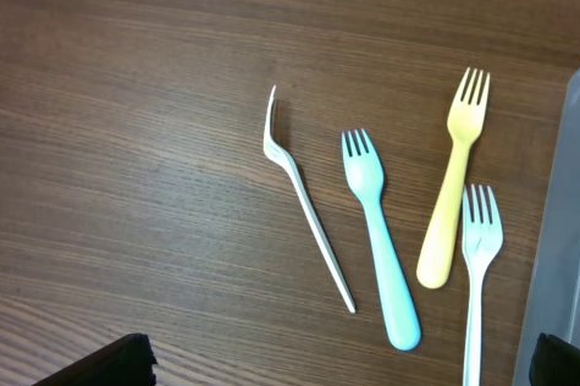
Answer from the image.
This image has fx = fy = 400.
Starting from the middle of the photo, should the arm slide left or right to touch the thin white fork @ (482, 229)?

right

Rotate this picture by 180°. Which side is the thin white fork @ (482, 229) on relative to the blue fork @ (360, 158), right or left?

left

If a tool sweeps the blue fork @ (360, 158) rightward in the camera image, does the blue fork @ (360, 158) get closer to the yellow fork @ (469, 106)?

yes

